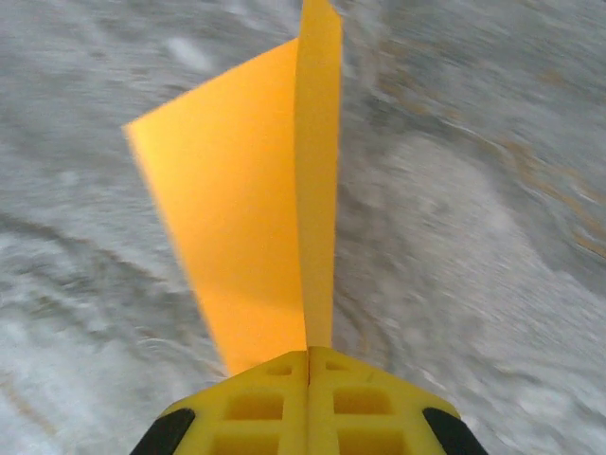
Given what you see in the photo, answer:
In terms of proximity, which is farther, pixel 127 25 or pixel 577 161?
pixel 127 25

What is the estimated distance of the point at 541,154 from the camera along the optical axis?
0.180m

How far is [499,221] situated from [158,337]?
209mm

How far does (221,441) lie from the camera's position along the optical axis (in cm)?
5.8

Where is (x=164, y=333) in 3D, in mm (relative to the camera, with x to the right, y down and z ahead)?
(-88, 66, 231)

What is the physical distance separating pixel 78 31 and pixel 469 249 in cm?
27.5

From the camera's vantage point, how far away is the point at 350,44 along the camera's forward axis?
7.85 inches

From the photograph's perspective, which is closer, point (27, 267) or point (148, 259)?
point (148, 259)

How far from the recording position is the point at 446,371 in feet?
0.636

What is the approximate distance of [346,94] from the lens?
7.91 inches

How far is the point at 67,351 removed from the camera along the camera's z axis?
248 mm

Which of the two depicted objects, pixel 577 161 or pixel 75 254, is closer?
pixel 577 161

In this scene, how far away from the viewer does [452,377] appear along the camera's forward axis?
0.193 meters

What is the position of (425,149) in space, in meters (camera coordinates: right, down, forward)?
(0.063, -0.041, 0.193)

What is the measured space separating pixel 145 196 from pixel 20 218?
0.101 m

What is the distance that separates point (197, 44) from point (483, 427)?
26.7cm

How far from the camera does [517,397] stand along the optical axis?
7.33 inches
